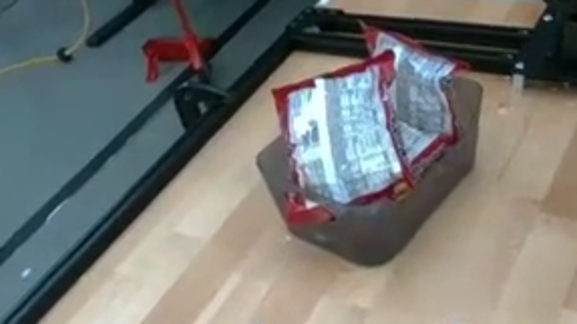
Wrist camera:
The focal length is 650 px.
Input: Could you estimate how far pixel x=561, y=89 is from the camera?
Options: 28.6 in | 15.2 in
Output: 28.6 in
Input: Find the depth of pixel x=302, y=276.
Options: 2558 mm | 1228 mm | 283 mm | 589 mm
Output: 589 mm
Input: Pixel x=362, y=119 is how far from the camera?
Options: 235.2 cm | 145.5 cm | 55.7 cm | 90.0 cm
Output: 55.7 cm
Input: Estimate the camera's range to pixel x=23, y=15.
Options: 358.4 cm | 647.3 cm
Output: 358.4 cm
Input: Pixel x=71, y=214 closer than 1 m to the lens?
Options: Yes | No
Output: No
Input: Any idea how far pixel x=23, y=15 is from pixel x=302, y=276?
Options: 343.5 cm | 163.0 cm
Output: 343.5 cm
